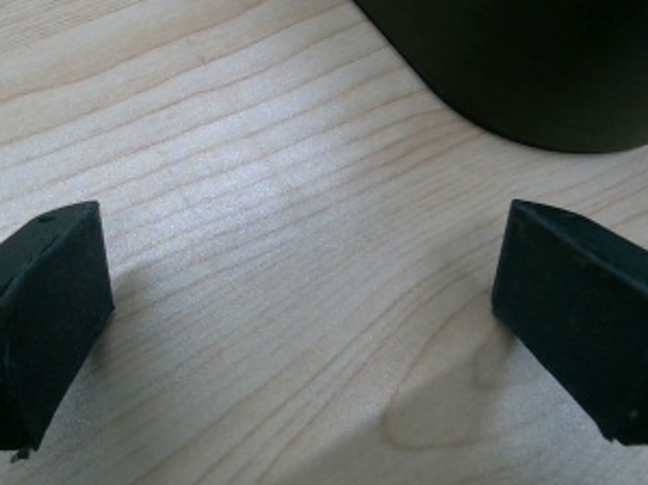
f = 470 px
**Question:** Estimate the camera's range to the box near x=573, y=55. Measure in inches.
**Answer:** Approximately 3.8 inches.

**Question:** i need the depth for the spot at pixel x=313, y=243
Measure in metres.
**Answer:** Approximately 0.106 metres.

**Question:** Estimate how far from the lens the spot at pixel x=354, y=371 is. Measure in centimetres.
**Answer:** Approximately 9.6 centimetres.

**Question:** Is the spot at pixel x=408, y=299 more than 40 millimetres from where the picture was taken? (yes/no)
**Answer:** Yes.

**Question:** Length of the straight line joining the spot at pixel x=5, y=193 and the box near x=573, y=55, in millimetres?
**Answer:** Approximately 125 millimetres.

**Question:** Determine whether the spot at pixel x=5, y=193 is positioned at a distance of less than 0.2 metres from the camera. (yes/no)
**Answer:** Yes.

